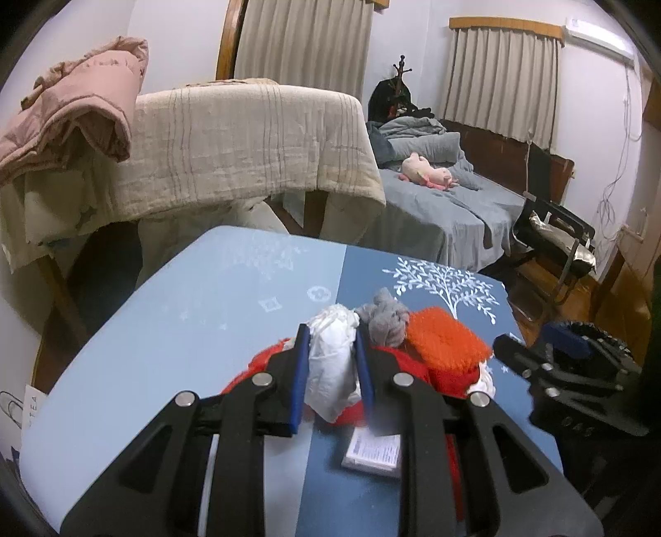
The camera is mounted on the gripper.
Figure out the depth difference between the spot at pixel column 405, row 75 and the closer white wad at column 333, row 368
231.5 centimetres

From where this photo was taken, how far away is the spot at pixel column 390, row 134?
162.7 centimetres

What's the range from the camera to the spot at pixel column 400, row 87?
240.3 centimetres

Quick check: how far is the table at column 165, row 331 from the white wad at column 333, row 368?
24.0 centimetres

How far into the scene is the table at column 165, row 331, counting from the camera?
24.4 centimetres

